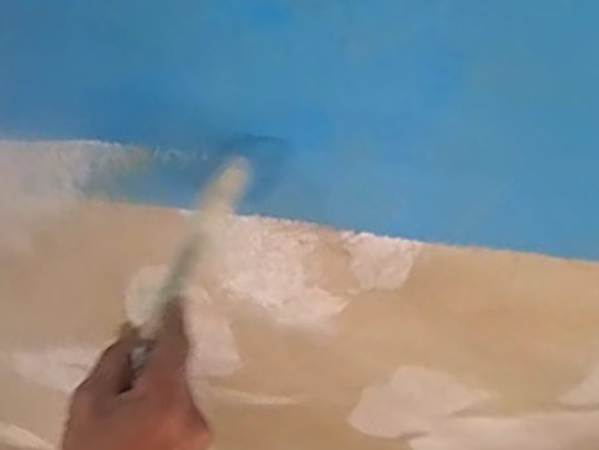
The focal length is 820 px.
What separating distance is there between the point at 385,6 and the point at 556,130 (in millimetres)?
155

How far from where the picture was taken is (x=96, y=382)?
0.454 m

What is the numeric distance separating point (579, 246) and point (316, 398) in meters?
0.402

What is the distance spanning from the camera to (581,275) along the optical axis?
26.52 inches

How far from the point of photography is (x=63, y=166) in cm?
57.0

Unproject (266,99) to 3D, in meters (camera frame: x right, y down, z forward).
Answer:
(-0.021, -0.074, 0.499)

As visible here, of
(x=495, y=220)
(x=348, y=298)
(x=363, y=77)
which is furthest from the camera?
(x=348, y=298)

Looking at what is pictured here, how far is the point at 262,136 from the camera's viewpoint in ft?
1.753

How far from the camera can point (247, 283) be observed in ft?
2.311

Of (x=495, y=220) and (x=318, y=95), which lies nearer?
(x=318, y=95)

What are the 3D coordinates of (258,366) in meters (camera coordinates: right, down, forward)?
(-0.044, 0.151, 0.865)

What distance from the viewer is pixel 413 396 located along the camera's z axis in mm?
917

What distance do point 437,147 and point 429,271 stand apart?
0.520 ft

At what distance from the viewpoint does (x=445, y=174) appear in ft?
1.874

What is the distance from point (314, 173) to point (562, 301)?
0.891 feet

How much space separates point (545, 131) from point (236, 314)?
333 mm

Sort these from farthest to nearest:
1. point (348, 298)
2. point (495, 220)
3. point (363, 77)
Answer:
point (348, 298)
point (495, 220)
point (363, 77)

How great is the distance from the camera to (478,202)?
59.8 centimetres

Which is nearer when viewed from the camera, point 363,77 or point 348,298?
point 363,77

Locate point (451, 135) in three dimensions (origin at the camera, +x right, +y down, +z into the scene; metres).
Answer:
(0.094, -0.055, 0.535)

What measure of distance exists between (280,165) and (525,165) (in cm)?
15.9

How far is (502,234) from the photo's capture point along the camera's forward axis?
24.91 inches
